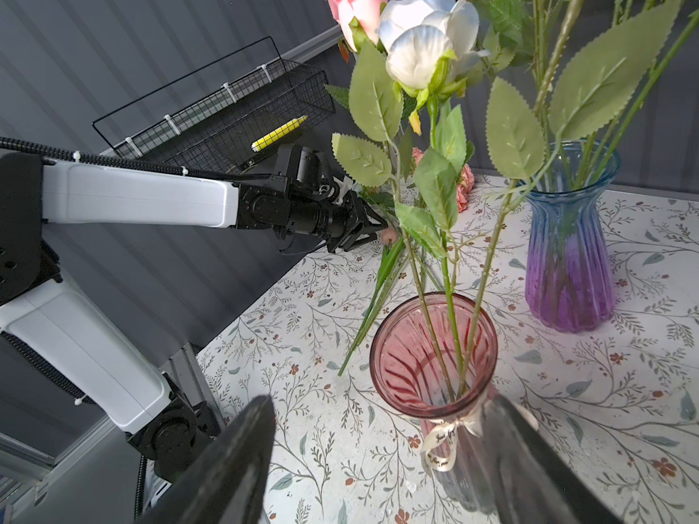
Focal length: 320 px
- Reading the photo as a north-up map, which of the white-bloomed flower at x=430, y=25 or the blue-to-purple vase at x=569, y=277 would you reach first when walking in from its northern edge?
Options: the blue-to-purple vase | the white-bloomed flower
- the white-bloomed flower
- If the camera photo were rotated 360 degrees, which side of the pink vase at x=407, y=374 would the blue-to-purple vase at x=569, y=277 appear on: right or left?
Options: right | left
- right
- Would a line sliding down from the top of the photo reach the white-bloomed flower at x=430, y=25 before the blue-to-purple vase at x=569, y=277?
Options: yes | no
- yes
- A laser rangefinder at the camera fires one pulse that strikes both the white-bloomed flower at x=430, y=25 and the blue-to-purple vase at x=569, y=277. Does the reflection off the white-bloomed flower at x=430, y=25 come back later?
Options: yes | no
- no
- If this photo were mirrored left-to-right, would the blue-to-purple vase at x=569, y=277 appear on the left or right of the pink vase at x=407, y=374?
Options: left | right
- left
